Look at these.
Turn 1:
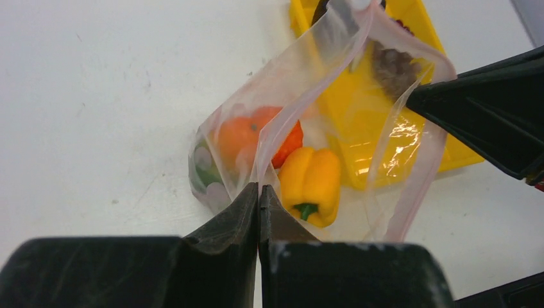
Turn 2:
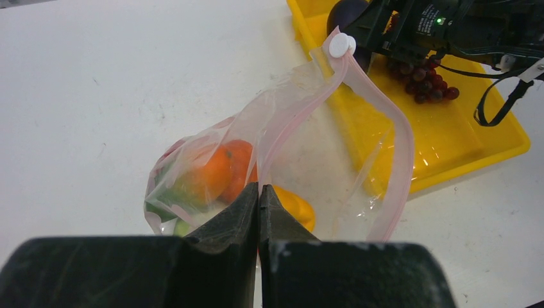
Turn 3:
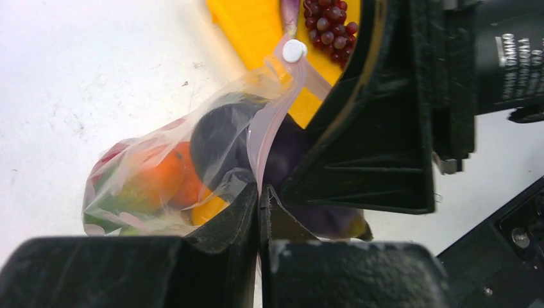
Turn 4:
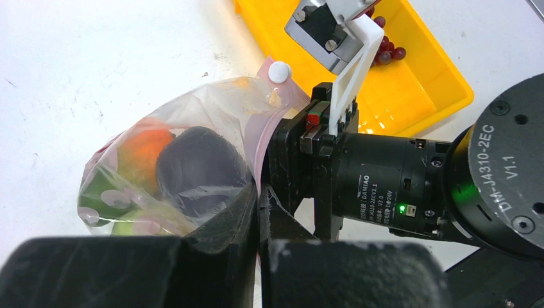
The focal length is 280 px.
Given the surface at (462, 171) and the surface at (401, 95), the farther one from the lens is the surface at (401, 95).
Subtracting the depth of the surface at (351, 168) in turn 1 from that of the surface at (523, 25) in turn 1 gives 206 millimeters.
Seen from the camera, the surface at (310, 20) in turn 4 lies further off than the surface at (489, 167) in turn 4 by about 27 millimeters.
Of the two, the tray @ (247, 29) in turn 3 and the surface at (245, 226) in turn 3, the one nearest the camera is the surface at (245, 226) in turn 3.
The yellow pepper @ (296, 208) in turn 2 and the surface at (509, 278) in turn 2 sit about 339 millimeters from each other.
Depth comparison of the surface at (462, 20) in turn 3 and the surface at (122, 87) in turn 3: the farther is the surface at (122, 87) in turn 3.
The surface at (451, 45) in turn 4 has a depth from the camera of 502 millimeters.
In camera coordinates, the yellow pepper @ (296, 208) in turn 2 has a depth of 309 millimeters.
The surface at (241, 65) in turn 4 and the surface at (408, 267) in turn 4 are 446 millimeters apart.
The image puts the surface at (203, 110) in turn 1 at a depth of 434 millimeters.
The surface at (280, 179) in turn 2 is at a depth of 419 millimeters.
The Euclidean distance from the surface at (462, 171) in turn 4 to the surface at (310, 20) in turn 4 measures 99 millimeters.
